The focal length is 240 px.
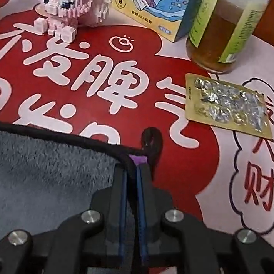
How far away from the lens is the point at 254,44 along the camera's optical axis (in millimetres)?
364

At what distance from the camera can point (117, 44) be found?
28.4 centimetres

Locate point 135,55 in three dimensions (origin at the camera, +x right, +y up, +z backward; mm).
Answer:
(-1, 101, -280)

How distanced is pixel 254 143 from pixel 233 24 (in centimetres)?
13.5

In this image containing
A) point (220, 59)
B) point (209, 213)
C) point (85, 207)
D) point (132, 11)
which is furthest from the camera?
point (132, 11)

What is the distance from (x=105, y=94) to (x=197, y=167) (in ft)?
0.390

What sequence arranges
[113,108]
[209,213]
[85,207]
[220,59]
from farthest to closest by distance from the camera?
1. [220,59]
2. [113,108]
3. [209,213]
4. [85,207]

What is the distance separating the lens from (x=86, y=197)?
17.3cm

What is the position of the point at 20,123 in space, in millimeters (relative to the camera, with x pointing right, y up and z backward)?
(-109, 10, -201)

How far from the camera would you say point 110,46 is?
27.9 centimetres

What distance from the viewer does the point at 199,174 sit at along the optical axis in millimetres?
214

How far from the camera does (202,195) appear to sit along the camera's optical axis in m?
0.204

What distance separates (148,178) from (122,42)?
0.757ft

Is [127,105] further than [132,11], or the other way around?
[132,11]

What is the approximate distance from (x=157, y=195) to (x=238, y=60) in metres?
0.303

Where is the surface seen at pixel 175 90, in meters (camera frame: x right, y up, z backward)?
(0.044, 0.053, -0.263)

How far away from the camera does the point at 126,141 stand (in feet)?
0.710

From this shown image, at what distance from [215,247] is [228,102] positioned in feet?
0.720

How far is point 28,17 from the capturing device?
28.3 centimetres

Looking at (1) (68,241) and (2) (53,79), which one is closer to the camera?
(1) (68,241)

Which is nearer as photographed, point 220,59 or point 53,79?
point 53,79

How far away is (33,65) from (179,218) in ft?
0.770

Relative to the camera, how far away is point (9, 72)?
228mm
